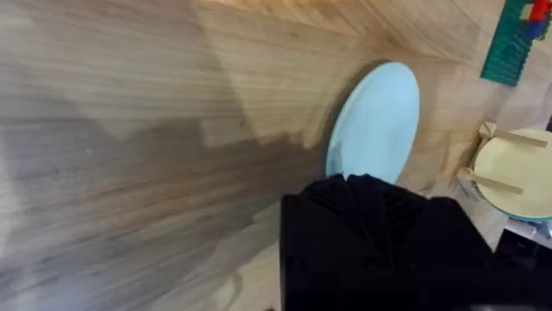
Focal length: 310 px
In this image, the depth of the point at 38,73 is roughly 9.5 centimeters.
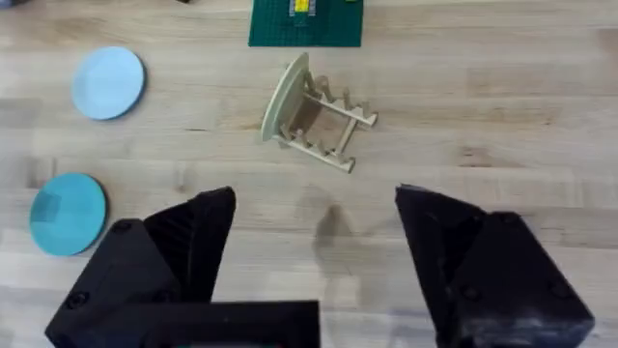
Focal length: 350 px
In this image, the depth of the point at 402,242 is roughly 42.8 centimeters.
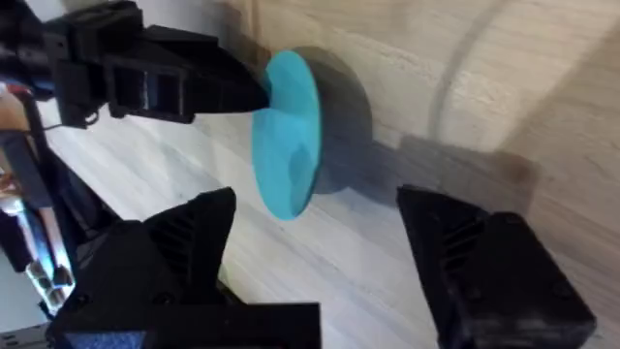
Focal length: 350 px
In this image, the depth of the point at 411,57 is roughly 19.7 centimeters.
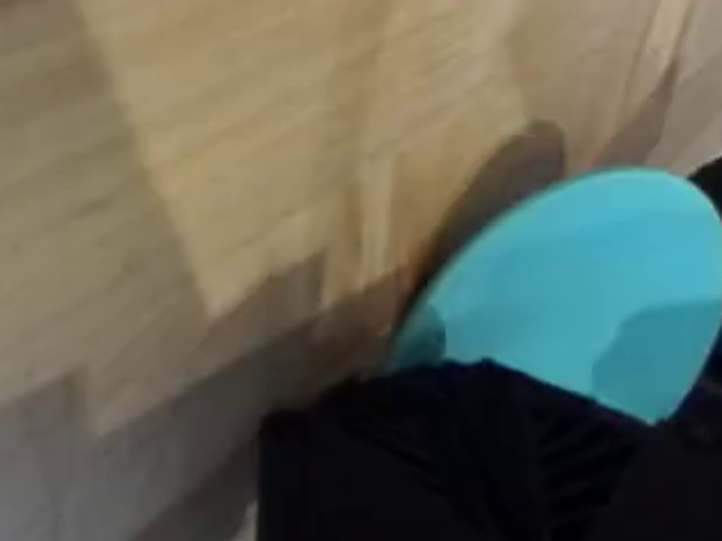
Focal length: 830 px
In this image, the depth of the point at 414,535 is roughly 14.1 centimeters.
